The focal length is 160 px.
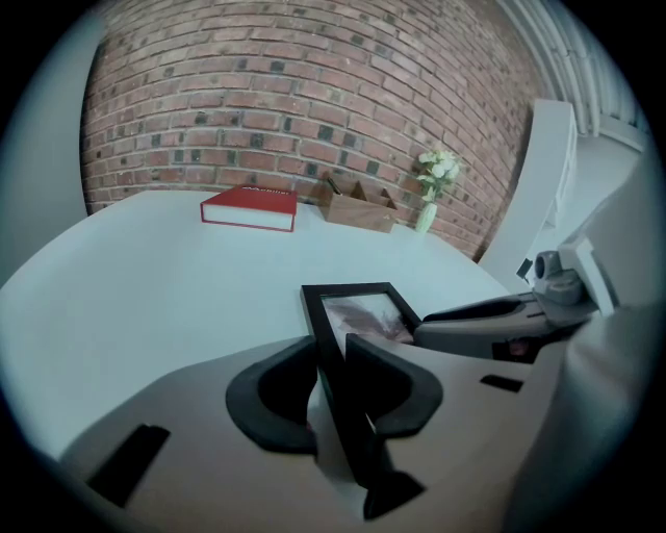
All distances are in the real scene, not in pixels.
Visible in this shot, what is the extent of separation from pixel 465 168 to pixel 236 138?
2.907ft

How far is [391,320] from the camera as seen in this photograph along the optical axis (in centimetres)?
14.4

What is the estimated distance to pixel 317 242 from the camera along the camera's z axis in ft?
0.88

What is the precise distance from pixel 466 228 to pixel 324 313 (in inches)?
38.87

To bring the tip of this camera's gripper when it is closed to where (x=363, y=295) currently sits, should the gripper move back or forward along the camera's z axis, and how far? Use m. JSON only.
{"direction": "forward", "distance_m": 0.050}

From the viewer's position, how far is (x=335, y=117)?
357 millimetres

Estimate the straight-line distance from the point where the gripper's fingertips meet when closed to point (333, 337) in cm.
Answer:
1.6

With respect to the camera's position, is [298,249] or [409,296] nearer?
[409,296]

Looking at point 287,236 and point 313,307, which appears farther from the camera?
point 287,236

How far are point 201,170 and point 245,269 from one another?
450mm

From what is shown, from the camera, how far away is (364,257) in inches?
10.40

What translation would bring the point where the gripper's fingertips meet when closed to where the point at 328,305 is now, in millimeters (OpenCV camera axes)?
(-10, -13, 35)

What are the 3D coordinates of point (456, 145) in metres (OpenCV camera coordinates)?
(0.509, -0.478, 0.444)

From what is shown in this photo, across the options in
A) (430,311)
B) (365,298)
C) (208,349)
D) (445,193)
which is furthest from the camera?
(445,193)

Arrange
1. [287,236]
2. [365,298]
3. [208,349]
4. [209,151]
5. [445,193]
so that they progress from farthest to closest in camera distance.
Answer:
[445,193] → [209,151] → [287,236] → [365,298] → [208,349]

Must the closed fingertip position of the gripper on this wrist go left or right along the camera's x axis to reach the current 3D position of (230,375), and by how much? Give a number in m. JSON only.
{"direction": "left", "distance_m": 0.054}

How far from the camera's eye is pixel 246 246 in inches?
8.03

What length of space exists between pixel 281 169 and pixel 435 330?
0.51 m

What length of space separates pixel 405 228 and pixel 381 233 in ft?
0.74

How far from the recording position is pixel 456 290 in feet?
0.84

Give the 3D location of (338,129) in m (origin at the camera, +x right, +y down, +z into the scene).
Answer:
(0.024, -0.393, 0.380)

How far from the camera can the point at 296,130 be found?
1.187 feet

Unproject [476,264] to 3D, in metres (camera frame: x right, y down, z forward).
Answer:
(0.543, 0.008, 0.463)

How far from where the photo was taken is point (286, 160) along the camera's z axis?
1.332 ft

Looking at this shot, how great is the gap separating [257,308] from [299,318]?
0.125 ft

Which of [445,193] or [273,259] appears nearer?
[273,259]

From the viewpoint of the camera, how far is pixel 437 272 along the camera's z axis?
0.30 meters
